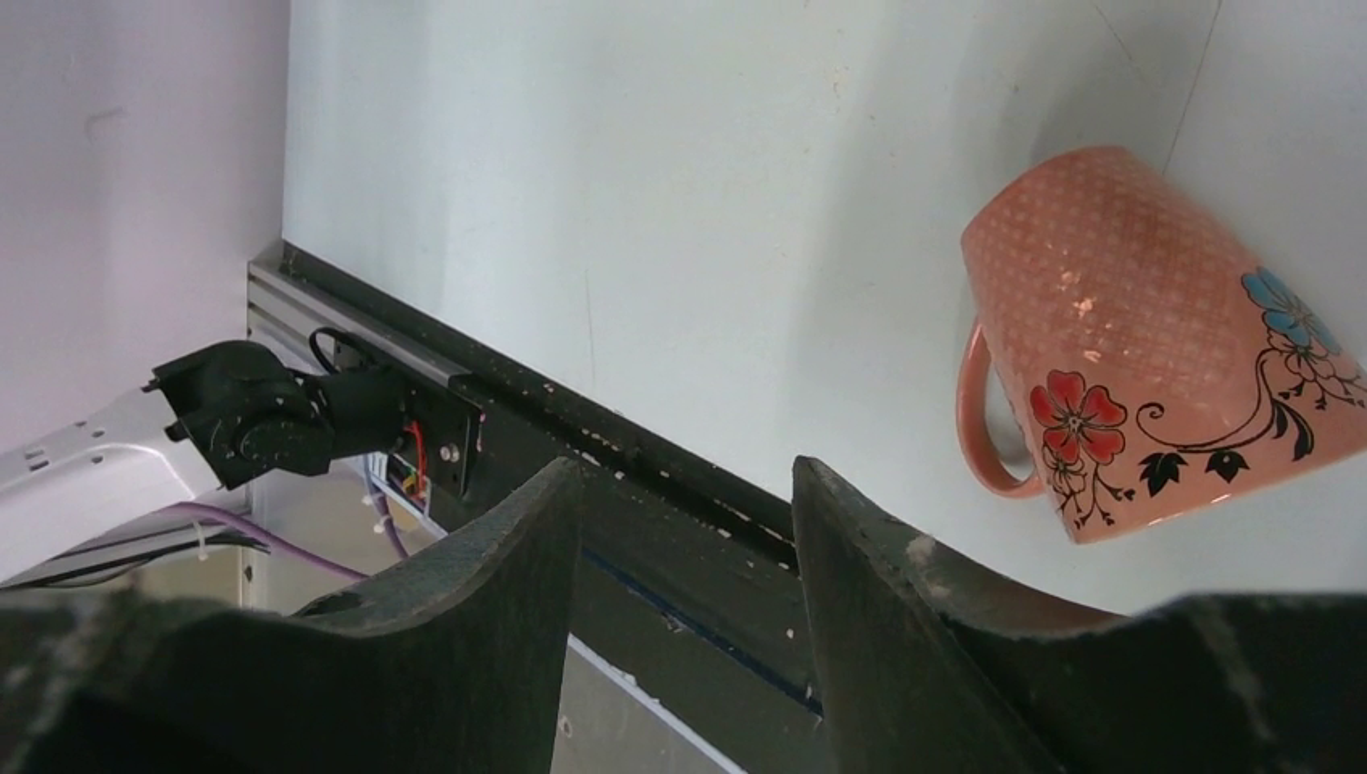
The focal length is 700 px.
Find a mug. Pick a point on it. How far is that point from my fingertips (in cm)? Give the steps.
Where the fingertips would meet: at (686, 470), depth ≈ 14.9 cm
Mug: at (1184, 382), depth ≈ 16.6 cm
Ahead = object depth − fingertip depth = 16.6 − 14.9 = 1.7 cm
Right of the fingertips ≈ 12.0 cm
Down from the fingertips ≈ -1.9 cm
Total distance = √(ahead² + right² + down²) = √(1.7² + 12.0² + (-1.9)²) = 12.3 cm
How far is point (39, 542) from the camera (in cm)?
38.2
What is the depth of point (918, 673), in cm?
6.7
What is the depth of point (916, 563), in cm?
8.7
